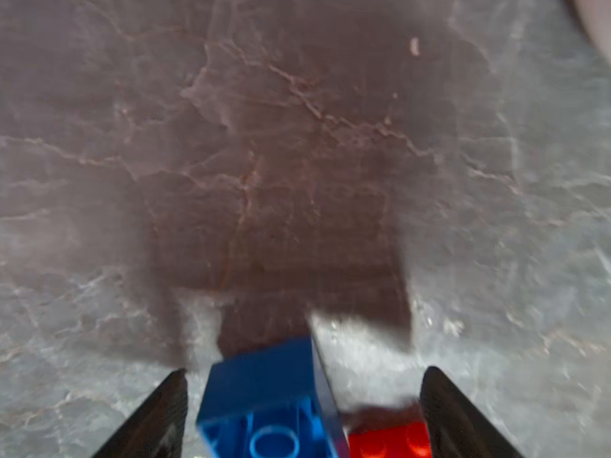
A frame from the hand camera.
Input: Packing a shelf left to right in the order shown in the photo, does the blue brick @ (262,395) go in before or after the red brick @ (389,447)?
Output: before
Input: To stack the red brick @ (389,447) on top of the blue brick @ (262,395), which way across the picture must the red brick @ (389,447) be moved, left or right?
Output: left
